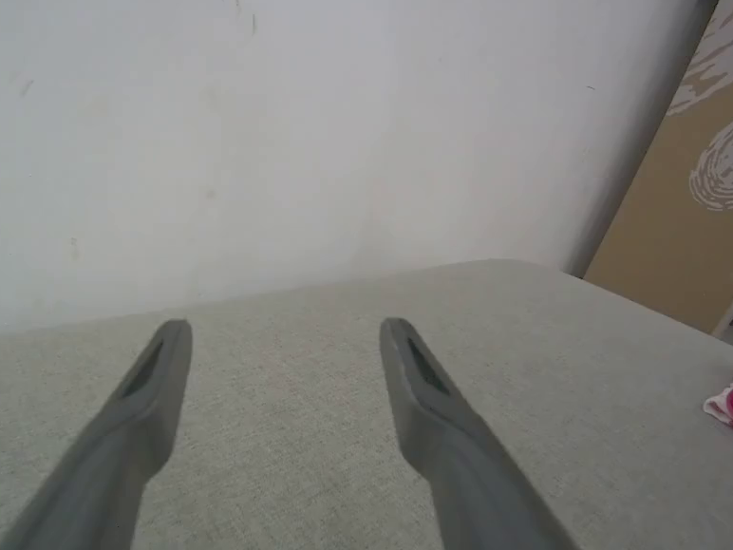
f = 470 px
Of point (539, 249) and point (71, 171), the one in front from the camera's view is point (71, 171).
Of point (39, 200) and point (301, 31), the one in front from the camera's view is point (39, 200).
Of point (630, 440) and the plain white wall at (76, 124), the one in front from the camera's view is point (630, 440).
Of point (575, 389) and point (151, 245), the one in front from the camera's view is point (575, 389).
